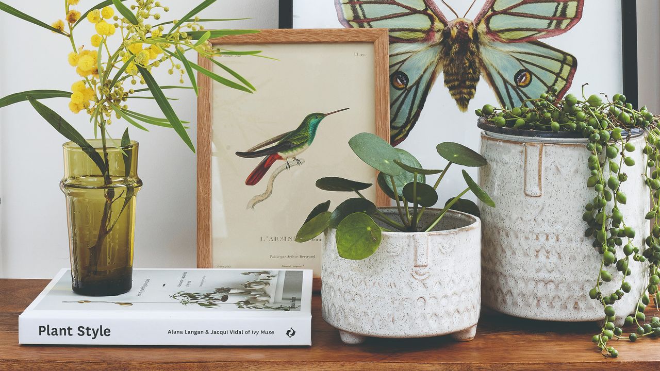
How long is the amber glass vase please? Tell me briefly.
4.8 inches.
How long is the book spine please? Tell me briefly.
8.4 inches.
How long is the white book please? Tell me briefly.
8.6 inches.
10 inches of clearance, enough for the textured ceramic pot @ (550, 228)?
yes
